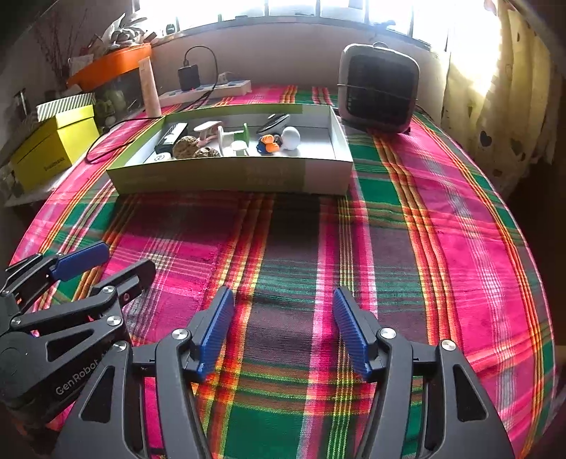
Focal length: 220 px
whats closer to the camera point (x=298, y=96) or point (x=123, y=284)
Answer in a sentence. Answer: The closer one is point (x=123, y=284).
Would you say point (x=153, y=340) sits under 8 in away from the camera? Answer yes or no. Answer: yes
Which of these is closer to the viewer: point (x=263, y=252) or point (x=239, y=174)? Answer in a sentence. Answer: Point (x=263, y=252) is the nearer one.
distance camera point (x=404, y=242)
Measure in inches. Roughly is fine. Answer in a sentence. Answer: Point (x=404, y=242) sits about 6 in away.
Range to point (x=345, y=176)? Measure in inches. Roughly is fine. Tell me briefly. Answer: 6 in.
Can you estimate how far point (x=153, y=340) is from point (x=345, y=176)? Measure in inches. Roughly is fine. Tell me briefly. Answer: Just about 7 in.
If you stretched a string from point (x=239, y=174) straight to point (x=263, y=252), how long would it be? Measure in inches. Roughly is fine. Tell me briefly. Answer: About 3 in apart.
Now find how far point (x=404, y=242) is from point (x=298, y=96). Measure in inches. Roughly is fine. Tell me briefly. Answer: approx 15 in
